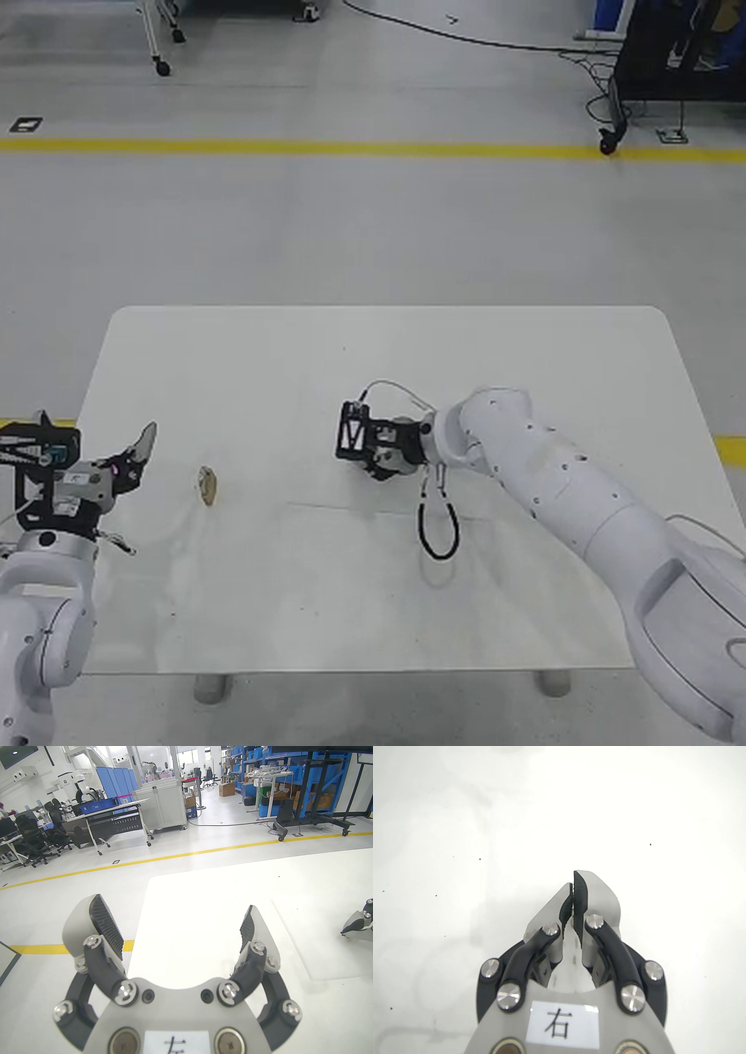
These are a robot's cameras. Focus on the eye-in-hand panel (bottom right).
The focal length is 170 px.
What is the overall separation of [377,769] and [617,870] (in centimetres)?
26.9

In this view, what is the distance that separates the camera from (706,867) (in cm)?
15.1

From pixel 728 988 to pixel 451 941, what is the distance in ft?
0.80

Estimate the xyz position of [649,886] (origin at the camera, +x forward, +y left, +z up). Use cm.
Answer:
(14.7, -7.8, 1.2)

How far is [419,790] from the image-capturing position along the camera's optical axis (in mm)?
147

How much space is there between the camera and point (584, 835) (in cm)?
14.8

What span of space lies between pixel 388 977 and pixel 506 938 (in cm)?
10.8

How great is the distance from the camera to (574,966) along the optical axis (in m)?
0.14

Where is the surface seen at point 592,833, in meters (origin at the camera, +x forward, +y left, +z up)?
(0.148, -0.029, 0.060)

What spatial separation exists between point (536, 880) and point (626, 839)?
8.9cm

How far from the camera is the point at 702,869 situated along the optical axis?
5.92 inches

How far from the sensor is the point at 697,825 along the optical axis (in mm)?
153

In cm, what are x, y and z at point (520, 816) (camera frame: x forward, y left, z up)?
(14.8, 3.6, 7.6)

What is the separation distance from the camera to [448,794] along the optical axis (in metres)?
0.15

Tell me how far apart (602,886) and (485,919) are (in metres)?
0.10

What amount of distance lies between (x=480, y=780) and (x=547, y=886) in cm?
12.2

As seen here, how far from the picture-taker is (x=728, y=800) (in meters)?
0.16

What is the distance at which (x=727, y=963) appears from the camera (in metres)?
0.15
